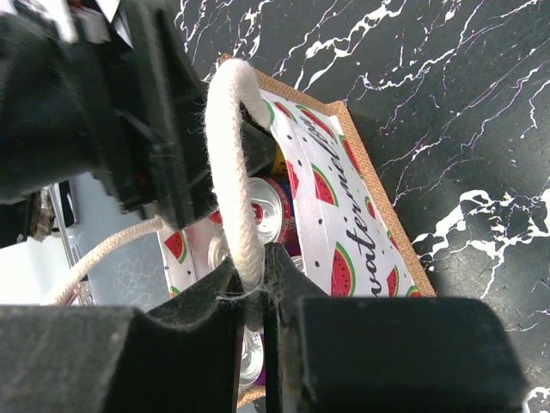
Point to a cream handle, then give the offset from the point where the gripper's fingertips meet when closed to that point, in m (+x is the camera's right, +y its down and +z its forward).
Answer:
(231, 156), offset (-0.005, -0.032, -0.052)

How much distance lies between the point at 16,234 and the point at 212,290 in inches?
61.86

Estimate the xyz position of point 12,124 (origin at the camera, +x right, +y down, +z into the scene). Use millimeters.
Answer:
(-96, -31, 122)

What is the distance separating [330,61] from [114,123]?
0.262m

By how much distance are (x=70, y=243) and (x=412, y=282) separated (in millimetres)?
823

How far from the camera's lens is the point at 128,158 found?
0.481ft

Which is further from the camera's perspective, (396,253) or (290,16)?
(290,16)

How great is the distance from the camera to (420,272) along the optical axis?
28.6 cm

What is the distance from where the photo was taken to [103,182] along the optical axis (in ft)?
0.533

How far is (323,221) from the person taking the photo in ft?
0.694

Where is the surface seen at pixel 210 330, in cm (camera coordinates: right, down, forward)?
(-1.2, 2.3, 6.3)

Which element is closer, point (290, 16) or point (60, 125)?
point (60, 125)

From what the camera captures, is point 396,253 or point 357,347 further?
point 396,253

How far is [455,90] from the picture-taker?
26.8 cm

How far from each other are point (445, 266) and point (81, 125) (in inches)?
10.74

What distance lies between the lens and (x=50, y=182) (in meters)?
0.145

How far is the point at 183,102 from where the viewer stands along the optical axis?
0.139 m

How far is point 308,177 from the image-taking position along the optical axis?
0.721 feet
